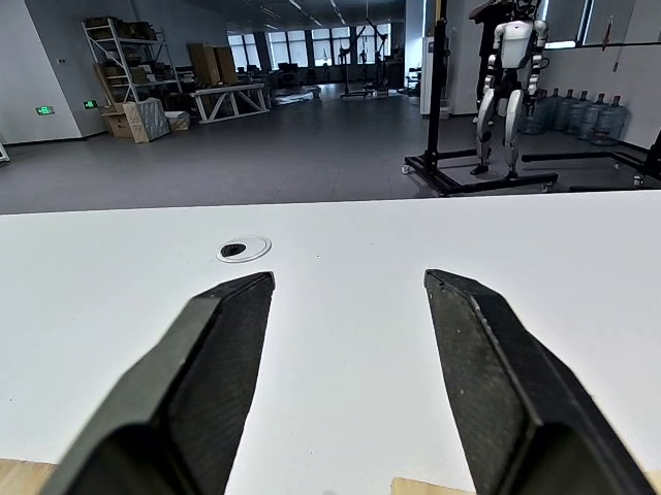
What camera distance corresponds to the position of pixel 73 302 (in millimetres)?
287

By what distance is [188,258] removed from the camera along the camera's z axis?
1.118 ft

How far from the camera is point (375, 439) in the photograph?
167mm

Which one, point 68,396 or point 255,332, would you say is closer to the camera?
point 255,332

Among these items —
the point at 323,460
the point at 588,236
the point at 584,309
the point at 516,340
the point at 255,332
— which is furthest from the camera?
the point at 588,236

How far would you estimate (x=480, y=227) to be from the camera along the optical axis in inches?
13.96

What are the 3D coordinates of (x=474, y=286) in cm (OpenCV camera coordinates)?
(3.2, 0.6, 7.7)

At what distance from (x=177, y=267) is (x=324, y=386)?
22.0 centimetres

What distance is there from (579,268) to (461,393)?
0.275 metres

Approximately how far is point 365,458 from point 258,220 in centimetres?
32.2

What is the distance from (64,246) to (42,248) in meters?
0.029

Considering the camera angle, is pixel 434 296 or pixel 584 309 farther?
pixel 584 309

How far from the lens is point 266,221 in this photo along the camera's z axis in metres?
0.408

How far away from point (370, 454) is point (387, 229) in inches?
9.80

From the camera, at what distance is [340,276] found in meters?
0.292

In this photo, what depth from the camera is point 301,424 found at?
17.6 centimetres

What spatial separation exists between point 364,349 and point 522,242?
21.3 centimetres

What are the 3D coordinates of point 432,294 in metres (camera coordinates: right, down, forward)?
(0.027, 0.010, 0.095)

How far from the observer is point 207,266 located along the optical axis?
0.324 metres

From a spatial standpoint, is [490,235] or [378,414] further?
[490,235]

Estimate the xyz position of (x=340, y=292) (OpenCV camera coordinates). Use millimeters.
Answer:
(-3, 26, 272)

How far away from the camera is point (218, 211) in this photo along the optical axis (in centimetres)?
44.7

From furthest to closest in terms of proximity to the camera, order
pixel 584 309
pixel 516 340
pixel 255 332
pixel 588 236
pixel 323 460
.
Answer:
pixel 588 236, pixel 584 309, pixel 323 460, pixel 255 332, pixel 516 340
